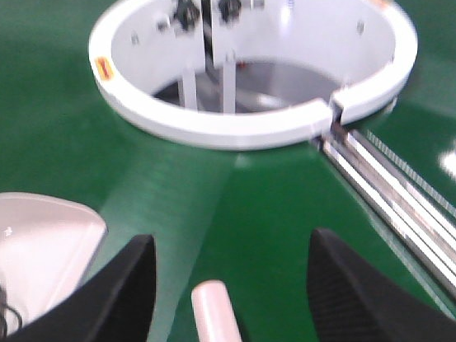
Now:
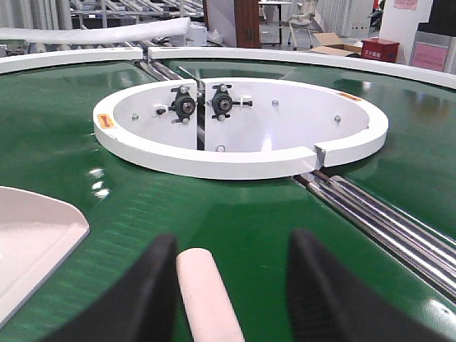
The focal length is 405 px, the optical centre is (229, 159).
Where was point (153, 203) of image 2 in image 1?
[165, 185]
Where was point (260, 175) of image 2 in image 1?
[273, 142]
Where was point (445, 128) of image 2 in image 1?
out of view
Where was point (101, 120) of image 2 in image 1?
[99, 68]
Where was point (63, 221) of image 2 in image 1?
[80, 220]
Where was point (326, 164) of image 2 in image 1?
[343, 121]
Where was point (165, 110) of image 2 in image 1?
[167, 24]
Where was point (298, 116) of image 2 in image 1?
[317, 20]
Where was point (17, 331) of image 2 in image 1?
out of view
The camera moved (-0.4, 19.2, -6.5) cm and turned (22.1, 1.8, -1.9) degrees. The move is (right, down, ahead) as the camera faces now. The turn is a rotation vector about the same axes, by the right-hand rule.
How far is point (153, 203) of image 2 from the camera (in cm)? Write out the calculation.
Match in image 1: (165, 185)
Lens distortion: small
Corrected for the turn = (165, 185) rotated by (-22.1, -1.8, 1.9) degrees = (140, 352)
Disparity in y = 352 - 203 = 149 px
Pixels from centre = 352 - 159 = 193 px
Depth = (focal length * move down - pixels from centre * move ahead) / disparity = (405 * 19.2 - 193 * (-6.5)) / 149 = (7776 - (-1254.5)) / 149 = 9030.5 / 149 = 60.6 cm
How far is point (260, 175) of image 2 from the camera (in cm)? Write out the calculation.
Match in image 1: (273, 142)
Lens distortion: small
Corrected for the turn = (273, 142) rotated by (-22.1, -1.8, 1.9) degrees = (260, 305)
Disparity in y = 305 - 175 = 130 px
Pixels from centre = 305 - 159 = 146 px
Depth = (focal length * move down - pixels from centre * move ahead) / disparity = (405 * 19.2 - 146 * (-6.5)) / 130 = (7776 - (-949)) / 130 = 8725 / 130 = 67.1 cm
